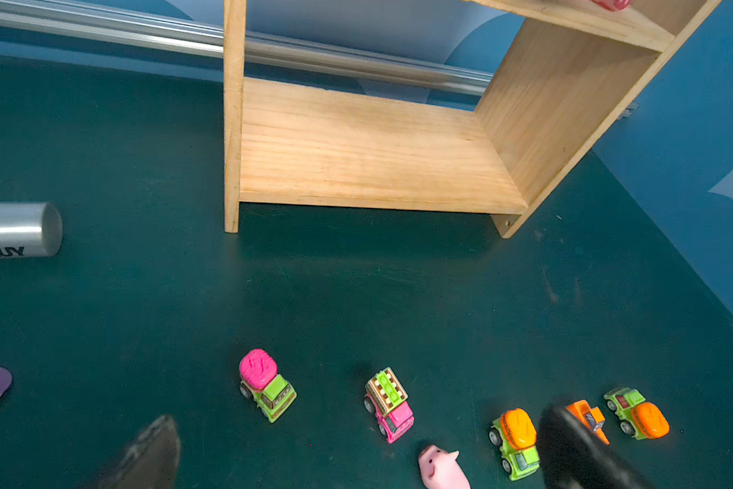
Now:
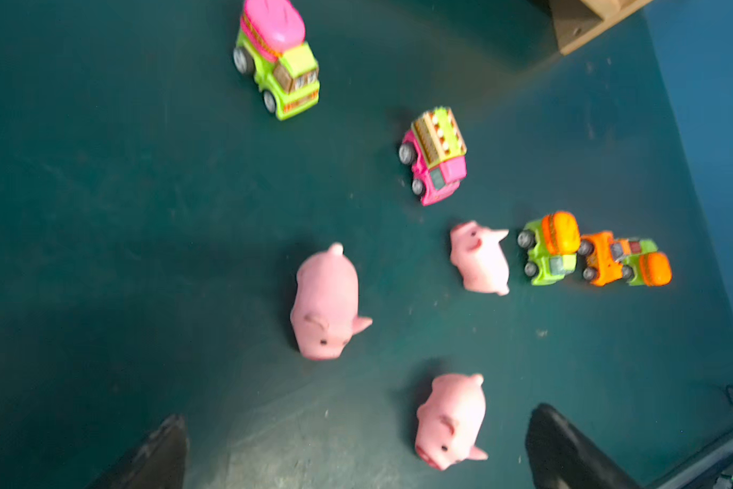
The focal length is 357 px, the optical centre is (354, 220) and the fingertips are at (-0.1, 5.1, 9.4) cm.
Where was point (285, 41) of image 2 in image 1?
[264, 382]
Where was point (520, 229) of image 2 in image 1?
[489, 427]
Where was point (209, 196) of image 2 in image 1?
out of view
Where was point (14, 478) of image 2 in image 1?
out of view
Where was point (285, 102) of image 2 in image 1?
[272, 413]
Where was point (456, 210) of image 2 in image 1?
[422, 434]
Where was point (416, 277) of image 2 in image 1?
out of view
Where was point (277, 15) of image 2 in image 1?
[257, 368]
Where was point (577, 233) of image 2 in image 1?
[530, 425]
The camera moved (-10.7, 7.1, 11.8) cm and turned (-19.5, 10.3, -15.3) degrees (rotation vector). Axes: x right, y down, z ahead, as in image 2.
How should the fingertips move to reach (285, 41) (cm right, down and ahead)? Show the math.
Same point in image 1: (264, 382)
Lens distortion: small, but non-square pixels can throw off triangulation
Depth ≈ 16.9 cm
Right of the camera ≈ -3.3 cm
Down from the camera ≈ -7.9 cm
Offset = (right, down, depth) − fingertips = (-3.3, -7.9, 16.9) − (-0.1, 5.1, 9.4) = (-3.2, -13.0, 7.5) cm
Is that point where the fingertips would close? no
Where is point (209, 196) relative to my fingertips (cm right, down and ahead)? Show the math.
Same point in image 1: out of view, so can't triangulate
Depth ≈ 16.7 cm
Right of the camera = (x − centre x) × depth ÷ focal length = (209 − 354) × 16.7 ÷ 357 = -6.8 cm
Down from the camera = (y − centre y) × depth ÷ focal length = (196 − 220) × 16.7 ÷ 357 = -1.1 cm
Offset = (right, down, depth) − fingertips = (-6.8, -1.1, 16.7) − (-0.1, 5.1, 9.4) = (-6.7, -6.2, 7.3) cm
Is that point where the fingertips would close? no
